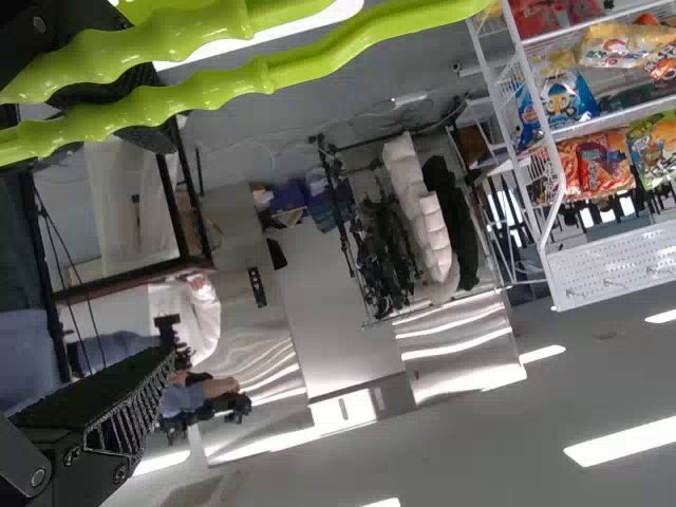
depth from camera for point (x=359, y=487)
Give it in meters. About 3.072 meters
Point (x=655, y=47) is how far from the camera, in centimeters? About 120.4 centimeters
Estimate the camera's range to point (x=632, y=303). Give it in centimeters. About 607.0 centimeters
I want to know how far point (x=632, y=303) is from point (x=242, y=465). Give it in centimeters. About 581.3 centimeters
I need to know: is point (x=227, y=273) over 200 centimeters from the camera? Yes
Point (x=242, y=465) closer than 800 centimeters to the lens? Yes
